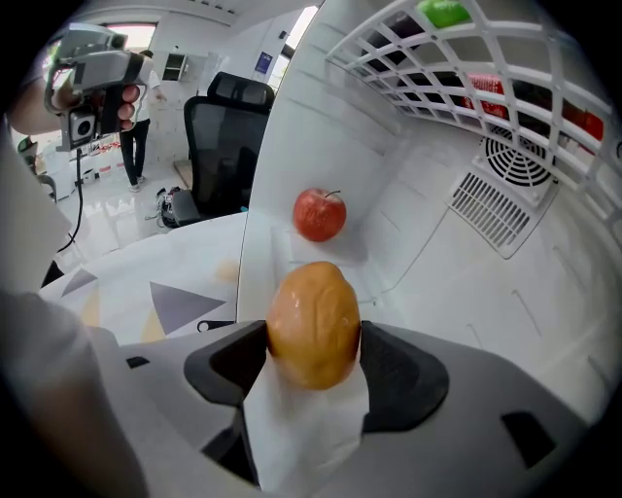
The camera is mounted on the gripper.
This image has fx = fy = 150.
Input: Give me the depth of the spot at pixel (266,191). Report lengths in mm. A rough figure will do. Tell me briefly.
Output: Looks like 221 millimeters.
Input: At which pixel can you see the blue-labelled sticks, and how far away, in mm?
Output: I can't spot any blue-labelled sticks.
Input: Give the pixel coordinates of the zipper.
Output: I can't tell, because I don't see any zipper.
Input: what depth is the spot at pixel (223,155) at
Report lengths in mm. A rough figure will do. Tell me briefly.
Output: About 602 millimeters.
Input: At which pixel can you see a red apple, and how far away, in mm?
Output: (321,215), 194 millimeters
